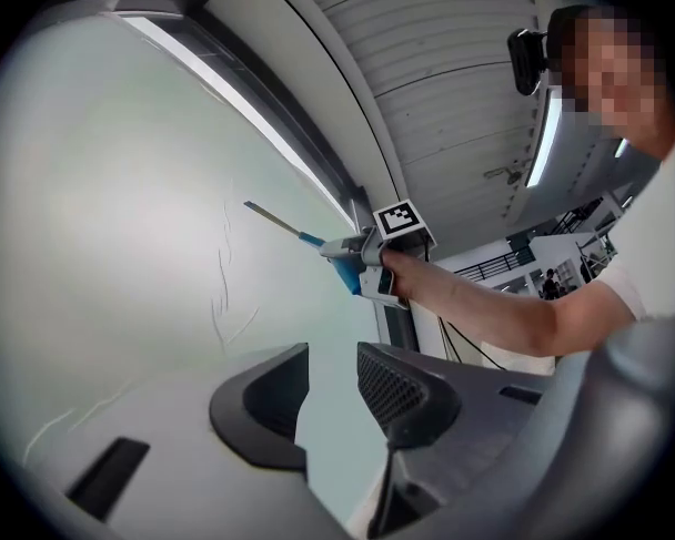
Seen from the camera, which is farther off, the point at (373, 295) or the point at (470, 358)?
the point at (470, 358)
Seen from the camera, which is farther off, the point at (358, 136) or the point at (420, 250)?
the point at (358, 136)
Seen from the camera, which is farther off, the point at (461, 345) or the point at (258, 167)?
the point at (461, 345)
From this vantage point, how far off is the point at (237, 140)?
about 13.0 inches
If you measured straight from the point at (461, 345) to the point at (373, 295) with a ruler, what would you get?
about 67.8 inches
